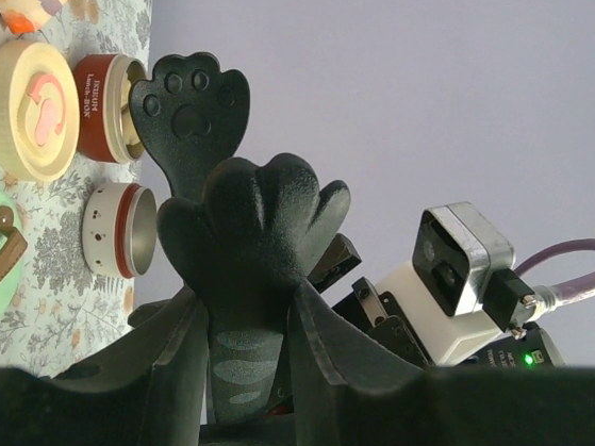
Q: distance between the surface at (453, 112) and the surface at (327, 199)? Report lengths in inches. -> Roughly 28.2 in.
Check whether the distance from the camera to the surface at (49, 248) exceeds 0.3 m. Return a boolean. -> True
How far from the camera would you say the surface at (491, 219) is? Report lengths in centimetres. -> 77.7 cm, roughly.
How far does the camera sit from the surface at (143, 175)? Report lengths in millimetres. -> Somewhere near 743 mm.
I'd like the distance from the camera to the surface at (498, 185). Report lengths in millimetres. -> Looks like 777 mm.
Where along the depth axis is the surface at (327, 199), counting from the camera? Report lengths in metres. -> Roughly 0.121 m.
